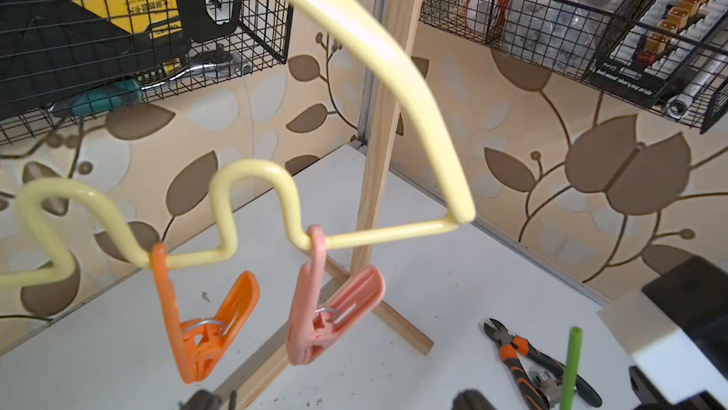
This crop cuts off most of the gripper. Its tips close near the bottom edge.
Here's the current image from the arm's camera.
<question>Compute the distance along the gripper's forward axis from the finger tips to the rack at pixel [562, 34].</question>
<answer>roughly 34.9 cm</answer>
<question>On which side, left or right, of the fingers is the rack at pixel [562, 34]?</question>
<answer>right</answer>
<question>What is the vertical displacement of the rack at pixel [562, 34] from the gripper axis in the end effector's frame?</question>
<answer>7.9 cm up</answer>
